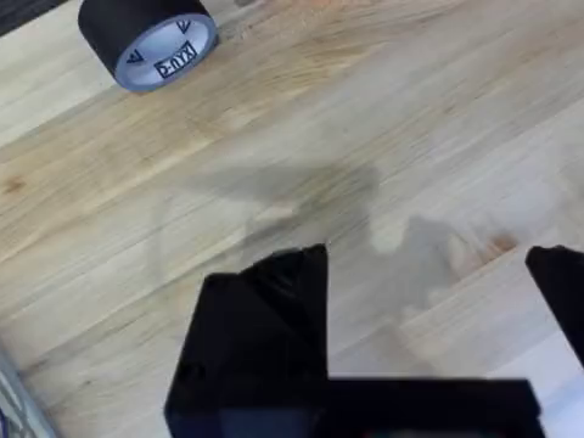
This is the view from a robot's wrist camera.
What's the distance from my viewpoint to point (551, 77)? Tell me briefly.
41.0 cm.
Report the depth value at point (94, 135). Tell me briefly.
Looks like 42.2 cm.
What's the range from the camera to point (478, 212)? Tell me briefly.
Around 41.0 cm.
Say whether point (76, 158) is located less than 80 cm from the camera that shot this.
yes
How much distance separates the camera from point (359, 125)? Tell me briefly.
Approximately 41.5 cm.
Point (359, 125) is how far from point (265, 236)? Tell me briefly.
That's roughly 13.6 cm.
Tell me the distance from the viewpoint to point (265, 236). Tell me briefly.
Approximately 41.6 cm.
